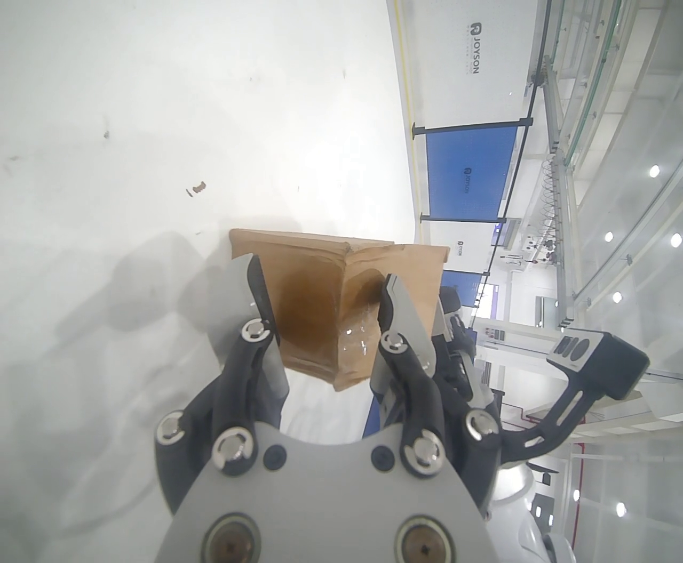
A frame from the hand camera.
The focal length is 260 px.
Operator: Which is farther out, the spot at pixel 594,315 or the spot at pixel 351,351? Tell me briefly.
Robot: I'd go with the spot at pixel 594,315.
Operator: Which is farther out, the spot at pixel 582,256 or the spot at pixel 193,495? Tell me briefly.
Robot: I'd go with the spot at pixel 582,256.
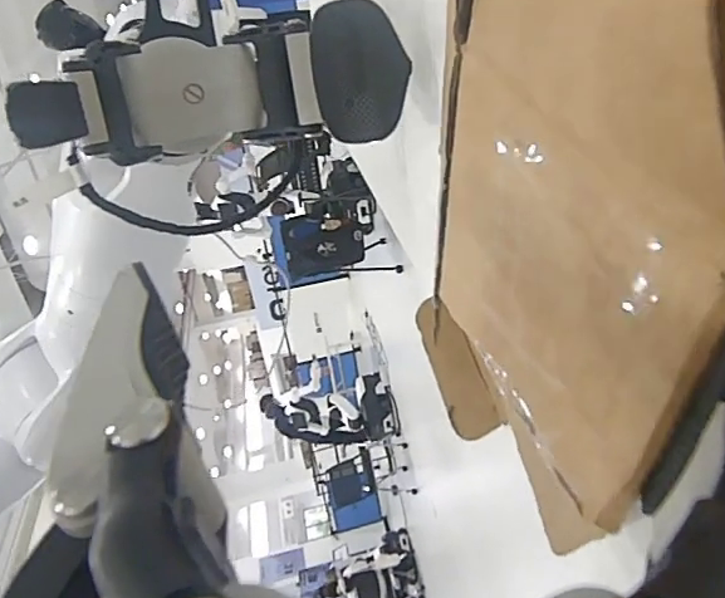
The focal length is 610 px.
Operator: Which is farther out, the spot at pixel 679,138 or the spot at pixel 6,32? Tell me briefly.
Robot: I'd go with the spot at pixel 6,32.
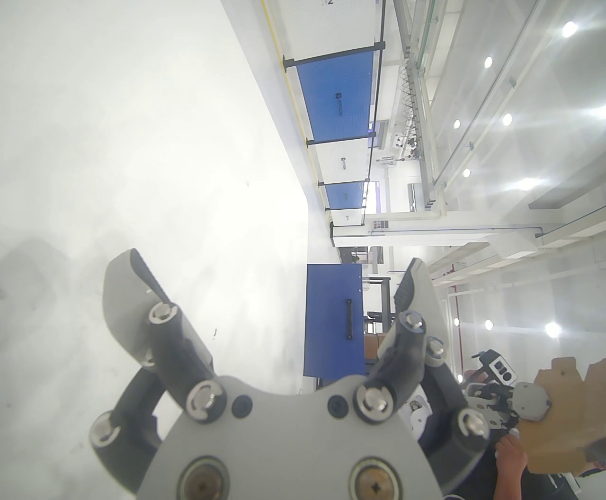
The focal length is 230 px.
Operator: Which is farther out, the spot at pixel 294,314 or the spot at pixel 232,136? Tell me briefly.
Robot: I'd go with the spot at pixel 294,314.
